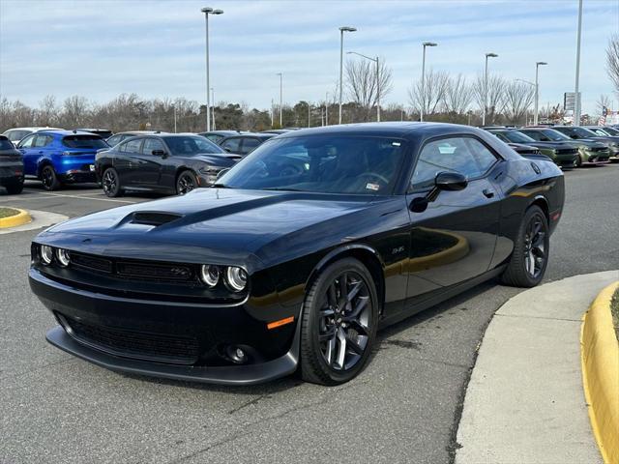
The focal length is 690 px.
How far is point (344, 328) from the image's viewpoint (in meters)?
4.03

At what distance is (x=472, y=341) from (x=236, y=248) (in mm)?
2127

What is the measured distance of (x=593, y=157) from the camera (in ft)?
84.4

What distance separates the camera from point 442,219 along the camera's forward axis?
484 centimetres

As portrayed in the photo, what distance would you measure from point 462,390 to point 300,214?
1.38 m

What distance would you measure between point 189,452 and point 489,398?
1653mm

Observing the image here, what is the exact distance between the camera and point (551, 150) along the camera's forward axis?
23.4 m

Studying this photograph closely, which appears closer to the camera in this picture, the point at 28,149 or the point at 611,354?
the point at 611,354

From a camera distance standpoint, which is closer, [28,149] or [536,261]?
[536,261]

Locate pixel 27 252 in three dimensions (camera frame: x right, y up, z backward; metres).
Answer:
(-3.46, -0.26, -8.52)

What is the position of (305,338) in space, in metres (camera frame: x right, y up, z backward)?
(-0.02, -0.57, -3.69)

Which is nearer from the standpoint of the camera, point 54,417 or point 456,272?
point 54,417

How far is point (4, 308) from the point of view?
5.79 meters

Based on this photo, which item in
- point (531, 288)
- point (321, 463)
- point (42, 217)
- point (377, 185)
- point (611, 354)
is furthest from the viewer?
point (42, 217)

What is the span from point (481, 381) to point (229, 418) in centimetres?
149

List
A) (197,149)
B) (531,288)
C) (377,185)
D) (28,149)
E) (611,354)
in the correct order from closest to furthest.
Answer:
(611,354) < (377,185) < (531,288) < (197,149) < (28,149)

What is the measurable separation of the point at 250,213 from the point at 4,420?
1.74 metres

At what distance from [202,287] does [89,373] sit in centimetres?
124

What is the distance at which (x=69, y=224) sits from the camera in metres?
4.30

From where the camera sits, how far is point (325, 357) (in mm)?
3854

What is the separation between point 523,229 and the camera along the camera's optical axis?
6.06 metres

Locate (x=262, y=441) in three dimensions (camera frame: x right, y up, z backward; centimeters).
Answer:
(-22, -100, -331)

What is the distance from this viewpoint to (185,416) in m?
3.60
